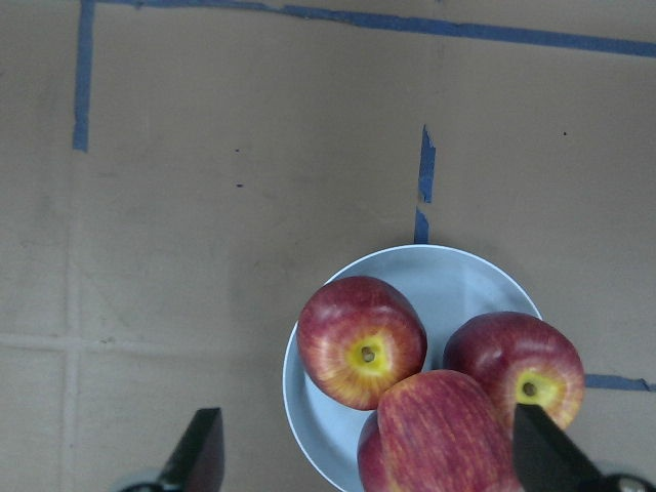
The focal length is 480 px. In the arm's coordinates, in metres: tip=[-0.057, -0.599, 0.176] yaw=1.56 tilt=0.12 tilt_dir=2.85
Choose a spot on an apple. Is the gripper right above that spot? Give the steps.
Apple: pixel (361, 333)
Spot straight below the gripper: (346, 352)
Offset right in the picture: about 0.008 m
Offset up in the picture: about 0.010 m
Picture right, in the arm's axes = (cos(yaw), sin(yaw)) = (cos(1.56), sin(1.56)) = (0.011, 1.000)
Picture up, in the arm's axes = (-sin(yaw), cos(yaw)) = (-1.000, 0.011)
Move = offset right * picture right + offset up * picture up = 0.008 * (0.011, 1.000) + 0.010 * (-1.000, 0.011) = (-0.010, 0.008) m
New position = tip + move = (-0.057, -0.599) + (-0.010, 0.008) = (-0.067, -0.591) m
Distance to move = sqrt((-0.010)^2 + 0.008^2) = 0.013 m
Lined up (within 0.02 m)? 0.013 < 0.02, so yes
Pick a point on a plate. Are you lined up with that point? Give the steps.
Plate: pixel (449, 284)
Spot straight below the gripper: (346, 352)
Offset right in the picture: about 0.076 m
Offset up in the picture: about 0.031 m
Picture right, in the arm's axes = (cos(yaw), sin(yaw)) = (cos(1.56), sin(1.56)) = (0.011, 1.000)
Picture up, in the arm's axes = (-sin(yaw), cos(yaw)) = (-1.000, 0.011)
Move = offset right * picture right + offset up * picture up = 0.076 * (0.011, 1.000) + 0.031 * (-1.000, 0.011) = (-0.030, 0.076) m
New position = tip + move = (-0.057, -0.599) + (-0.030, 0.076) = (-0.087, -0.523) m
Distance to move = sqrt((-0.030)^2 + 0.076^2) = 0.082 m
Lined up (within 0.02 m)? 0.082 >= 0.02, so no
